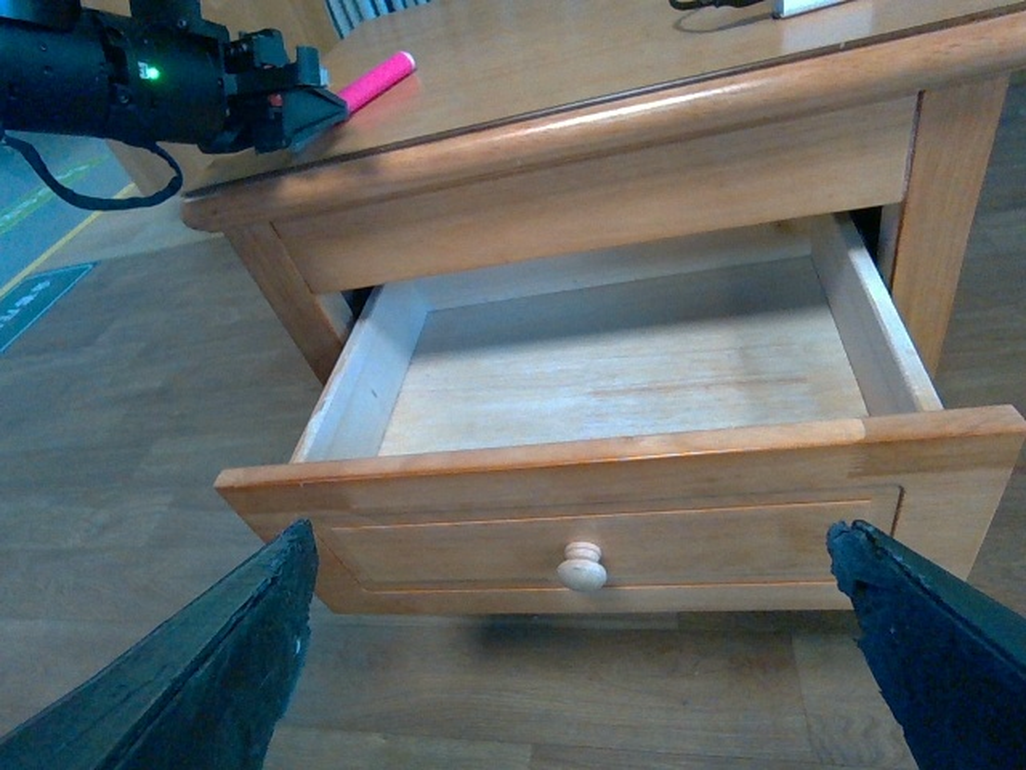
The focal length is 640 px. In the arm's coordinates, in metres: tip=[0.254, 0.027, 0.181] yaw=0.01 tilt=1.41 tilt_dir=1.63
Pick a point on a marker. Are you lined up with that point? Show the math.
Marker: at (372, 77)
Where the gripper would land if lowered straight down: below the image
Error right in the image: about -0.115 m
Error up in the image: about 0.420 m
Image right, in the arm's axes = (cos(yaw), sin(yaw)) = (cos(0.01), sin(0.01)) = (1.000, 0.010)
Image up, in the arm's axes = (-sin(yaw), cos(yaw)) = (-0.010, 1.000)
Move = error right * image right + error up * image up = -0.115 * (1.000, 0.010) + 0.420 * (-0.010, 1.000) = (-0.119, 0.419) m
Goal = tip + move = (0.254, 0.027) + (-0.119, 0.419) = (0.135, 0.446) m
Distance to move = sqrt((-0.119)^2 + 0.419^2) = 0.436 m
Lined up (within 0.02 m)? 0.436 >= 0.02, so no
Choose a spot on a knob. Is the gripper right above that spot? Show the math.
Knob: at (581, 565)
Where the gripper would land if lowered straight down: below the image
Error right in the image: about -0.029 m
Error up in the image: about 0.129 m
Image right, in the arm's axes = (cos(yaw), sin(yaw)) = (cos(0.01), sin(0.01)) = (1.000, 0.010)
Image up, in the arm's axes = (-sin(yaw), cos(yaw)) = (-0.010, 1.000)
Move = error right * image right + error up * image up = -0.029 * (1.000, 0.010) + 0.129 * (-0.010, 1.000) = (-0.030, 0.129) m
Goal = tip + move = (0.254, 0.027) + (-0.030, 0.129) = (0.224, 0.156) m
Distance to move = sqrt((-0.030)^2 + 0.129^2) = 0.132 m
Lined up (within 0.02 m)? 0.132 >= 0.02, so no
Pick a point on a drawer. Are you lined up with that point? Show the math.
Drawer: at (609, 449)
Where the gripper would land if lowered straight down: below the image
Error right in the image: about -0.001 m
Error up in the image: about 0.137 m
Image right, in the arm's axes = (cos(yaw), sin(yaw)) = (cos(0.01), sin(0.01)) = (1.000, 0.010)
Image up, in the arm's axes = (-sin(yaw), cos(yaw)) = (-0.010, 1.000)
Move = error right * image right + error up * image up = -0.001 * (1.000, 0.010) + 0.137 * (-0.010, 1.000) = (-0.002, 0.137) m
Goal = tip + move = (0.254, 0.027) + (-0.002, 0.137) = (0.252, 0.164) m
Distance to move = sqrt((-0.002)^2 + 0.137^2) = 0.137 m
Lined up (within 0.02 m)? 0.137 >= 0.02, so no
